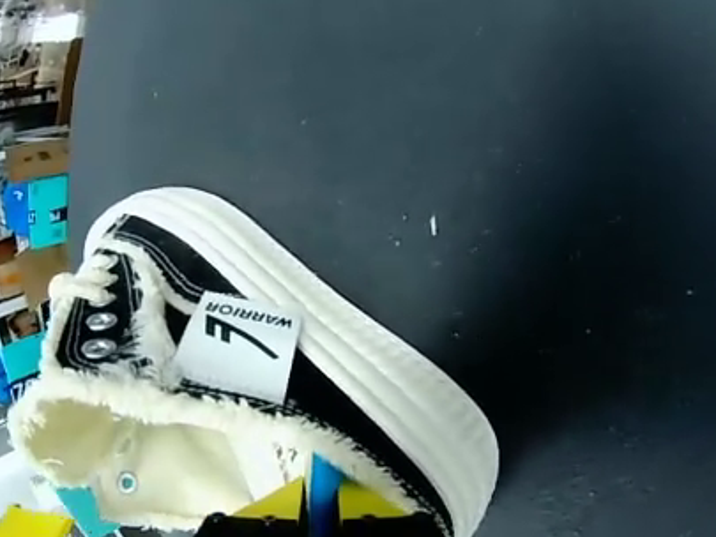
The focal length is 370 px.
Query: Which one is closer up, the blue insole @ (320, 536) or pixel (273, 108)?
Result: The blue insole @ (320, 536), it seems.
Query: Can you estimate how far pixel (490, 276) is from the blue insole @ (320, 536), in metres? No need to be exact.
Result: About 0.09 m apart.
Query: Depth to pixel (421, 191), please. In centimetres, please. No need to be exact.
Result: About 12 cm.
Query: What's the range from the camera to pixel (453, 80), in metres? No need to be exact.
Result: 0.10 m from the camera.
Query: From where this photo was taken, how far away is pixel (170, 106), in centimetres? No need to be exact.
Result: I'd estimate 20 cm.
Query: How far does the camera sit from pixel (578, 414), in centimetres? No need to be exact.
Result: Somewhere near 10 cm.
